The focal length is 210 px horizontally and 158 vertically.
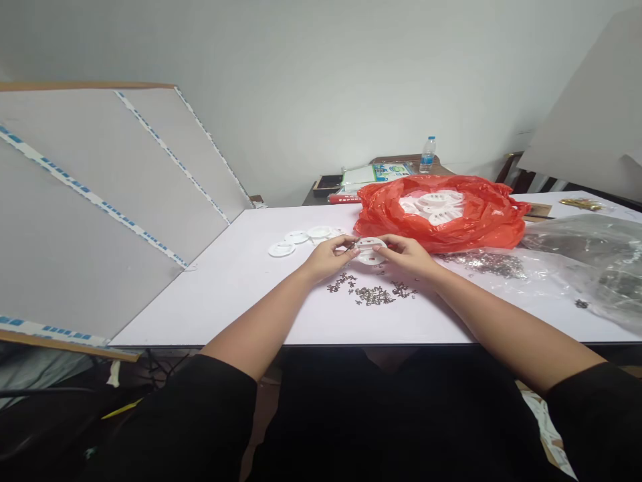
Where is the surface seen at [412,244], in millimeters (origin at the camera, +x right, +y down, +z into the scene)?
(156, 8, 344)

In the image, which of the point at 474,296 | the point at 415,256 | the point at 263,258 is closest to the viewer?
the point at 474,296

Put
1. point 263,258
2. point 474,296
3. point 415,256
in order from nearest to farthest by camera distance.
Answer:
point 474,296 → point 415,256 → point 263,258

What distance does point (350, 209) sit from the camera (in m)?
0.69

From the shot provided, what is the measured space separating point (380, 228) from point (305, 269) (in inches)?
9.39

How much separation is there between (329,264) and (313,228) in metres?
0.27

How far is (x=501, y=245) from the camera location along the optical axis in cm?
39.7

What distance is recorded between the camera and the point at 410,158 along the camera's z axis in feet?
4.20

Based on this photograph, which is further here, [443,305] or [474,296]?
[443,305]

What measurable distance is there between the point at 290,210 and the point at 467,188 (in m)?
0.58

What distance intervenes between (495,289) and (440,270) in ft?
0.49

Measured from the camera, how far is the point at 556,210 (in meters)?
0.54

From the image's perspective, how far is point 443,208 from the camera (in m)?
0.49

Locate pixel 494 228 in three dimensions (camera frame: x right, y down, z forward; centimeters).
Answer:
(35.0, -3.4, 38.7)

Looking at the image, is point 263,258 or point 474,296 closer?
point 474,296

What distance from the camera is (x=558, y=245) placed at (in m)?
0.37

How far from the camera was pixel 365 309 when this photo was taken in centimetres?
36.2

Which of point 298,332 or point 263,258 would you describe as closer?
point 298,332

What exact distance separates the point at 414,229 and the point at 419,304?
0.18 metres

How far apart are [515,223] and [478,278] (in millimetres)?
187

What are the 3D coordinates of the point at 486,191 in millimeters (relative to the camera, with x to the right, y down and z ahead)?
(431, -172, 501)

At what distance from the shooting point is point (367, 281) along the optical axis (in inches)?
16.54

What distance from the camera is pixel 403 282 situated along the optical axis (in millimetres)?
405
